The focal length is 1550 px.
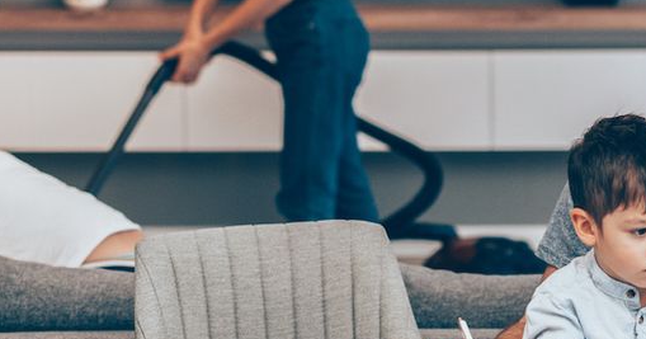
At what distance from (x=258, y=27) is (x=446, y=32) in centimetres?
89

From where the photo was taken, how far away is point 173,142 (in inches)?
194

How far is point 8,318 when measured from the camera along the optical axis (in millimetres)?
2256

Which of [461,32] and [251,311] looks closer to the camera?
[251,311]

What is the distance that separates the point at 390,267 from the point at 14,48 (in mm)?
3120

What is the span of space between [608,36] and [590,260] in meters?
3.17

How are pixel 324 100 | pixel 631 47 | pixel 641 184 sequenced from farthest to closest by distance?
pixel 631 47 > pixel 324 100 > pixel 641 184

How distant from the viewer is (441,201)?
5.10m

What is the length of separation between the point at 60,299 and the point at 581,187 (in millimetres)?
862

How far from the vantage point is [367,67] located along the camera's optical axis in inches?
191

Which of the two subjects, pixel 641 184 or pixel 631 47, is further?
pixel 631 47

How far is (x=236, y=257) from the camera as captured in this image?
2.13m

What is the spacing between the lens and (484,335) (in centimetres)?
215

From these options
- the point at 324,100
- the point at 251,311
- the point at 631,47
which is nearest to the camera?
the point at 251,311

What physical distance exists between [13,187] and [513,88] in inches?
87.0

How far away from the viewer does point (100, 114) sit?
490 centimetres

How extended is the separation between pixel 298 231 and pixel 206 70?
2737 mm

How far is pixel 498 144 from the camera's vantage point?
190 inches

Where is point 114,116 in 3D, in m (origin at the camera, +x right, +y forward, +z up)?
(-0.64, 4.89, 0.17)

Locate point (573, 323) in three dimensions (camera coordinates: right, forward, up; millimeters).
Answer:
(271, 1671, -167)

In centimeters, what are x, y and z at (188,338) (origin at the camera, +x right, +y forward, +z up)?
(-18, 210, -22)

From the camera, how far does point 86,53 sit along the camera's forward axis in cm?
488

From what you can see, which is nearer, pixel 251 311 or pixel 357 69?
pixel 251 311
